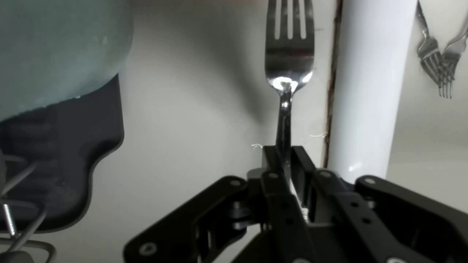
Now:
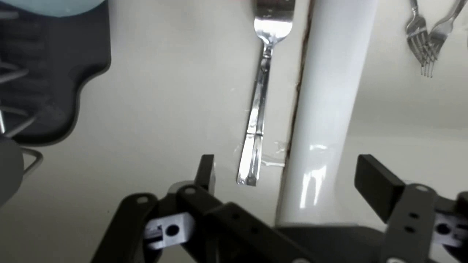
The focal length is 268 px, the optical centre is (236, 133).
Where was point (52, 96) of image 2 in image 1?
[62, 177]
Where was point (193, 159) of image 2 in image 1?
hidden
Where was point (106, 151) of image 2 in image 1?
[122, 222]
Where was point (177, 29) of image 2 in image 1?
[191, 90]
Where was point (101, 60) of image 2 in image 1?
[114, 135]
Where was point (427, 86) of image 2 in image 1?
[447, 106]
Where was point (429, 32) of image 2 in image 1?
[442, 52]
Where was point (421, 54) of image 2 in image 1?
[436, 75]
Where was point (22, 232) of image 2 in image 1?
out of view
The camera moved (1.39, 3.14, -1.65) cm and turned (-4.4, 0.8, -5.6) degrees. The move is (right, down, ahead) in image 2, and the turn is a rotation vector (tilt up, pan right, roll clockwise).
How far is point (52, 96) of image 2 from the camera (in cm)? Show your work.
Match in image 1: (62, 177)
Lens distortion: small
With the camera's turn undone = (62, 177) rotated by (4.4, -0.8, 5.6) degrees = (55, 139)
Shift in y = 139 − 96 = 43 px
Pixels from centre = 139 − 133 = 6 px
Depth = (focal length × move down − pixels from centre × move ahead) ÷ shift = (268 × 3.14 − 6 × (-1.65)) ÷ 43 = (841.52 − (-9.9)) ÷ 43 = 851.42 ÷ 43 = 19.8 cm
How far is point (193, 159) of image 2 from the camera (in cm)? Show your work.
Match in image 1: hidden, so can't triangulate
Depth by eye ≈ 24.5 cm
